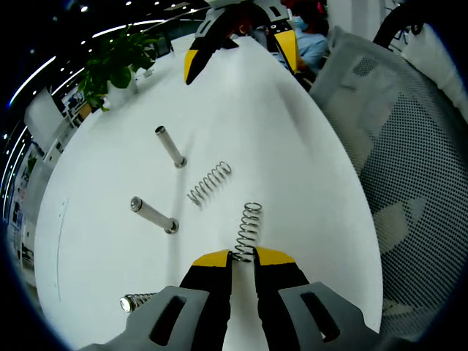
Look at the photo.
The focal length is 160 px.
In camera coordinates, the spring at (247, 233) has a depth of 133 millimetres.
Side to side, the width of the spring at (247, 233) is about 17 millimetres.
